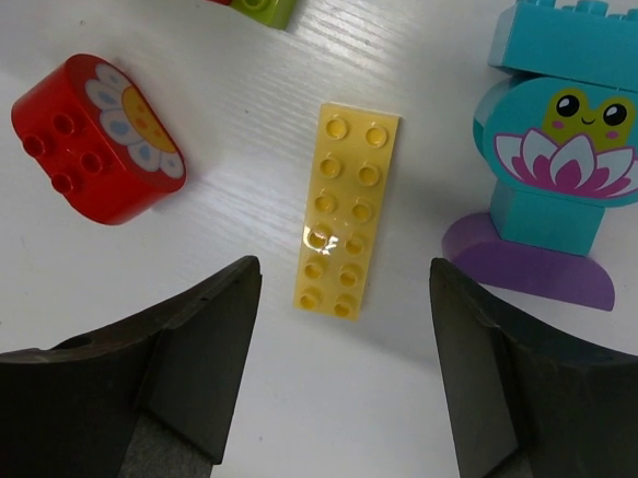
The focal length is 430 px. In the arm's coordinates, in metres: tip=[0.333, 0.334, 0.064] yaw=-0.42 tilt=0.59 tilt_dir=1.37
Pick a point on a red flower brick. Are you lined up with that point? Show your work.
Red flower brick: at (99, 139)
Spot straight below the gripper: (359, 230)
Error right in the image: about -0.092 m
Error up in the image: about 0.041 m
Image right, in the arm's axes = (cos(yaw), sin(yaw)) = (cos(-0.42), sin(-0.42)) = (0.913, -0.408)
Image up, in the arm's axes = (-sin(yaw), cos(yaw)) = (0.408, 0.913)
Move = error right * image right + error up * image up = -0.092 * (0.913, -0.408) + 0.041 * (0.408, 0.913) = (-0.067, 0.075) m
New position = tip + move = (0.333, 0.334) + (-0.067, 0.075) = (0.266, 0.409) m
Distance to move = sqrt((-0.067)^2 + 0.075^2) = 0.101 m
Lined up (within 0.02 m)? 0.101 >= 0.02, so no
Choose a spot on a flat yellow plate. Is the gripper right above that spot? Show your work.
Flat yellow plate: at (345, 210)
Spot straight below the gripper: (359, 230)
Error right in the image: about -0.006 m
Error up in the image: about 0.008 m
Image right, in the arm's axes = (cos(yaw), sin(yaw)) = (cos(-0.42), sin(-0.42)) = (0.913, -0.408)
Image up, in the arm's axes = (-sin(yaw), cos(yaw)) = (0.408, 0.913)
Move = error right * image right + error up * image up = -0.006 * (0.913, -0.408) + 0.008 * (0.408, 0.913) = (-0.002, 0.010) m
New position = tip + move = (0.333, 0.334) + (-0.002, 0.010) = (0.331, 0.344) m
Distance to move = sqrt((-0.002)^2 + 0.010^2) = 0.010 m
Lined up (within 0.02 m)? 0.010 < 0.02, so yes
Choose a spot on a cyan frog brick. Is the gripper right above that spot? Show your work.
Cyan frog brick: at (579, 133)
Spot straight below the gripper: (359, 230)
Error right in the image: about 0.076 m
Error up in the image: about 0.045 m
Image right, in the arm's axes = (cos(yaw), sin(yaw)) = (cos(-0.42), sin(-0.42)) = (0.913, -0.408)
Image up, in the arm's axes = (-sin(yaw), cos(yaw)) = (0.408, 0.913)
Move = error right * image right + error up * image up = 0.076 * (0.913, -0.408) + 0.045 * (0.408, 0.913) = (0.088, 0.010) m
New position = tip + move = (0.333, 0.334) + (0.088, 0.010) = (0.421, 0.344) m
Distance to move = sqrt(0.088^2 + 0.010^2) = 0.089 m
Lined up (within 0.02 m)? 0.089 >= 0.02, so no
